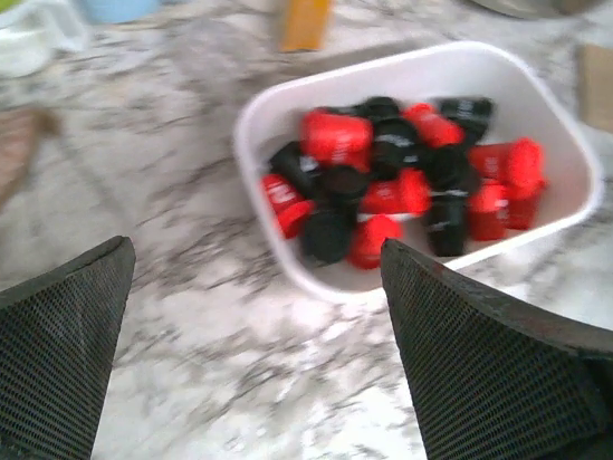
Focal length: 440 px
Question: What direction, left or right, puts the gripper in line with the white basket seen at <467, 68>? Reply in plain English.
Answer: The white basket? right.

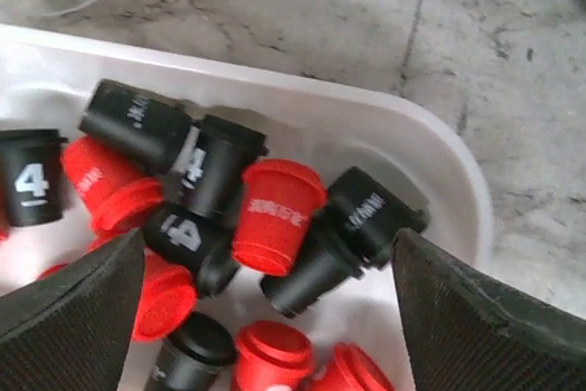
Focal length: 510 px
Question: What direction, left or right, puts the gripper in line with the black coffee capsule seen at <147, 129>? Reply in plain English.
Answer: The black coffee capsule seen at <147, 129>? left.

